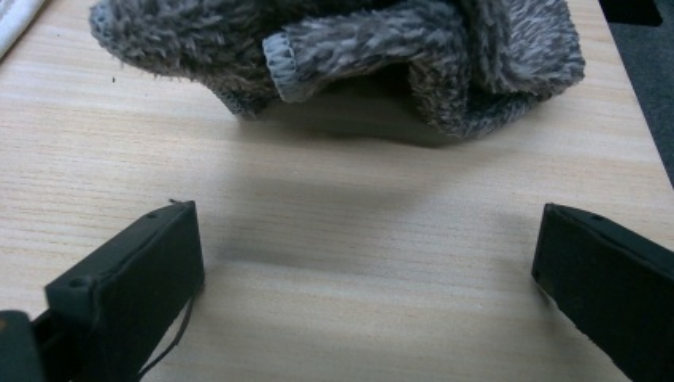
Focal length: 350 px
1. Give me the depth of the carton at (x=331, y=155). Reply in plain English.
I can't spot any carton.
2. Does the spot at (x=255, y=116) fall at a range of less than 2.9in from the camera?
No
